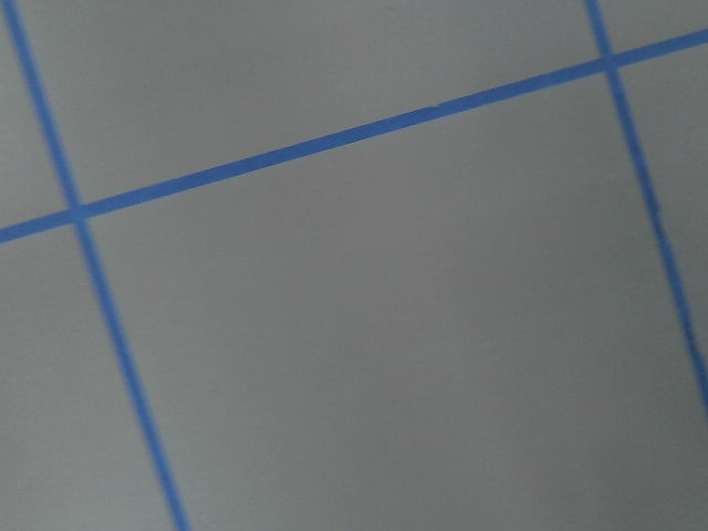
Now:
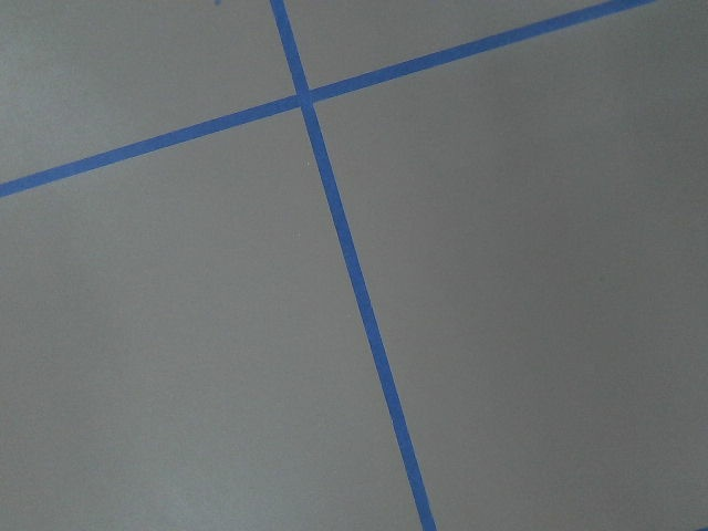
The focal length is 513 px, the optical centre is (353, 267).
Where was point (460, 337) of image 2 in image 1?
[252, 462]
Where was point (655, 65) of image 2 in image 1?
[453, 180]
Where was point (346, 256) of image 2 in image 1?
[131, 378]
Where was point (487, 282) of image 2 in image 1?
[280, 404]
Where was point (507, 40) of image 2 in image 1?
[300, 152]
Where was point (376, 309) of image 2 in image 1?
[164, 433]
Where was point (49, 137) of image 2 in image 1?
out of view
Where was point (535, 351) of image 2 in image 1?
[330, 474]
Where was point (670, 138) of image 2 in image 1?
[467, 256]
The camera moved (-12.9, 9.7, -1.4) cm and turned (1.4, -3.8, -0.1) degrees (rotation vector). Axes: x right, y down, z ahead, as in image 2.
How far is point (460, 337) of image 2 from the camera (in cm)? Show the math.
Match in image 1: (252, 462)
Lens distortion: small
Corrected for the turn = (252, 462) rotated by (-1.4, 3.8, 0.1) degrees = (286, 474)
Disparity in x = 286 - 460 = -174 px
Pixels from centre = 286 - 353 = -67 px
Depth = (focal length * move right - pixels from centre * move ahead) / disparity = (513 * (-12.9) - (-67) * (-1.4)) / (-174) = (-6617.7 - 93.8) / (-174) = -6711.5 / (-174) = 38.6 cm
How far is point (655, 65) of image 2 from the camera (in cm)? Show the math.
Match in image 1: (453, 180)
Lens distortion: small
Corrected for the turn = (453, 180) rotated by (-1.4, 3.8, 0.1) degrees = (489, 192)
Disparity in x = 489 - 655 = -166 px
Pixels from centre = 489 - 353 = 136 px
Depth = (focal length * move right - pixels from centre * move ahead) / disparity = (513 * (-12.9) - 136 * (-1.4)) / (-166) = (-6617.7 - (-190.4)) / (-166) = -6427.3 / (-166) = 38.7 cm
